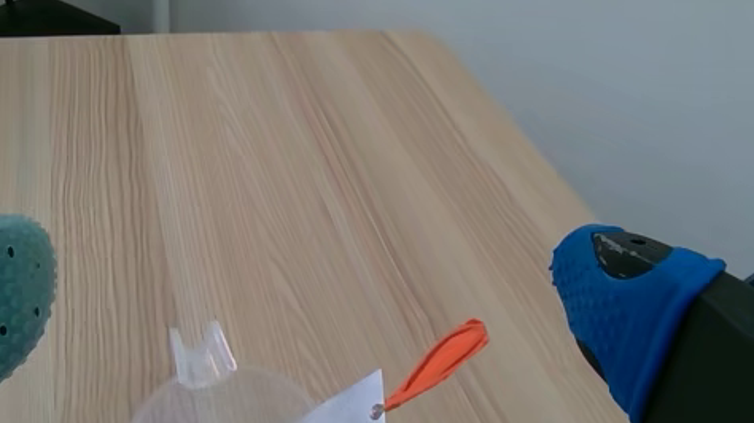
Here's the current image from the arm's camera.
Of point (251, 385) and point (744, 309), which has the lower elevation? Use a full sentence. The one that's lower is point (251, 385).
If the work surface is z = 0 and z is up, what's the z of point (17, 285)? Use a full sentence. Measured up from the work surface, point (17, 285) is at 0.279 metres.
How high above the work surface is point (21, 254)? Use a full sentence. Relative to the work surface, the height of point (21, 254) is 0.283 metres.
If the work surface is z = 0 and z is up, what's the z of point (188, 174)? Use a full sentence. Relative to the work surface, the height of point (188, 174) is 0.000 metres.
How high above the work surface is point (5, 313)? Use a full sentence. Relative to the work surface, the height of point (5, 313) is 0.278 metres.
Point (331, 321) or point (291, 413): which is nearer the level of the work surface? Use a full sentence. The one that's lower is point (331, 321).
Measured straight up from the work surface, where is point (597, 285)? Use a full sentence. Measured up from the work surface, point (597, 285) is at 0.292 metres.
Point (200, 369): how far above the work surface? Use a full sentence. Measured up from the work surface, point (200, 369) is at 0.075 metres.
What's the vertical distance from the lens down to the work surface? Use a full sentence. The camera is 0.361 metres above the work surface.
